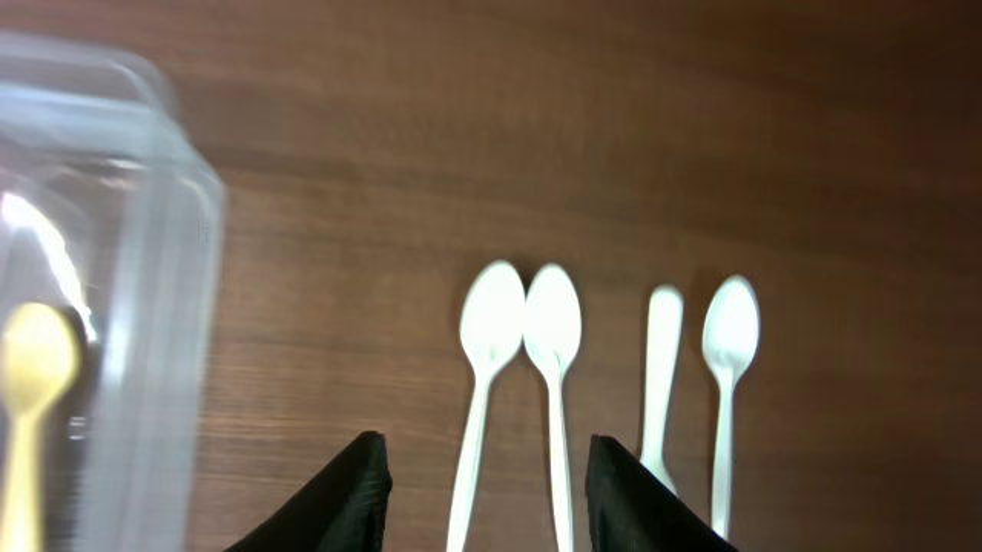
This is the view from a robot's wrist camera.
If a vertical line through the gripper splits the frame and I delete the piece lacking the yellow handle located at (28, 528), is it the left or right piece that gets deleted? Return JSON. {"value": "right"}
From the camera's view, which way would the yellow spoon located at (39, 367) have to be slid to move it toward the gripper, right or left? Return JSON. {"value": "right"}
Which vertical line of a 3x3 composition grid lies farther from the yellow spoon located at (39, 367): right or left? Return JSON. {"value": "right"}
